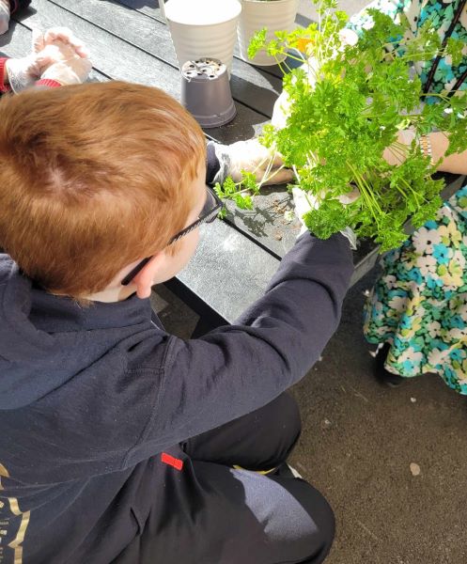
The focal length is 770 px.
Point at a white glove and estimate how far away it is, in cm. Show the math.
Location: (46, 57)
Opposite edges: (8, 77), (80, 41)
Size in the image = √((80 - 8)² + (77 - 41)²) = 80 px
Actual size ≈ 13.4 cm
Depth = focal length × actual size / size in the image = 770 × 13.4 / 80 = 129.0 cm
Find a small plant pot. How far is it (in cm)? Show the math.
Location: (207, 92)
Opposite edges: (196, 59), (218, 126)
Size in the image = √((218 - 196)² + (126 - 59)²) = 71 px
Actual size ≈ 10.6 cm
Depth = focal length × actual size / size in the image = 770 × 10.6 / 71 = 115.0 cm
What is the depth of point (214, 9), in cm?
121.3
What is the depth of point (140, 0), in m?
1.558
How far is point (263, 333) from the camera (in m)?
0.914
